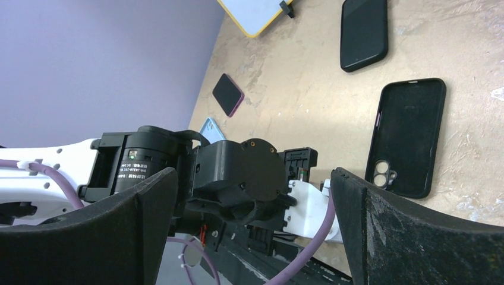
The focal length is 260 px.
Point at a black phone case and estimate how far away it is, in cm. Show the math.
Pixel: (412, 100)
Edges: (374, 130), (437, 140)
Size in pixels = √((437 − 374)² + (140 − 130)²) = 64 px
Real size ≈ 7.7 cm
Depth = focal length × real size / size in pixels = 260 × 7.7 / 64 = 31.3 cm
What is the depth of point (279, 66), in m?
0.568
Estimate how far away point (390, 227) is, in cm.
8.4
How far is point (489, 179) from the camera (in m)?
0.259
